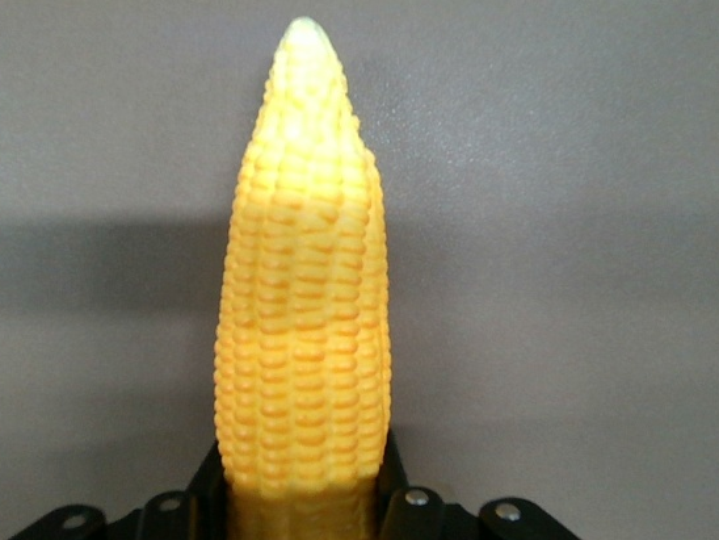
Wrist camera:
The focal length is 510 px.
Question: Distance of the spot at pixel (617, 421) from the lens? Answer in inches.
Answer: 6.5 inches.

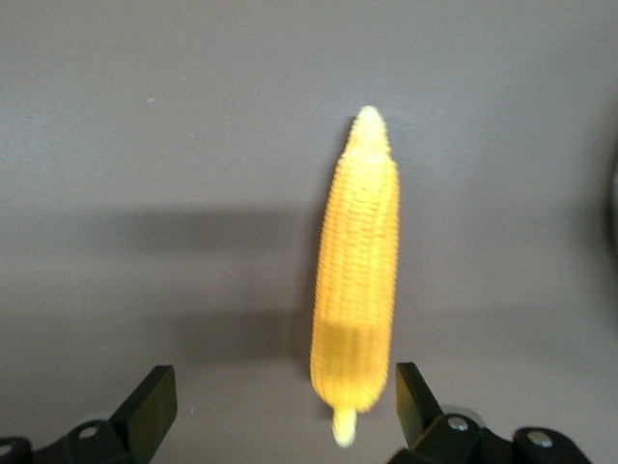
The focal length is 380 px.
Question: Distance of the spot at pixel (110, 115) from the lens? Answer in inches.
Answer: 9.5 inches.

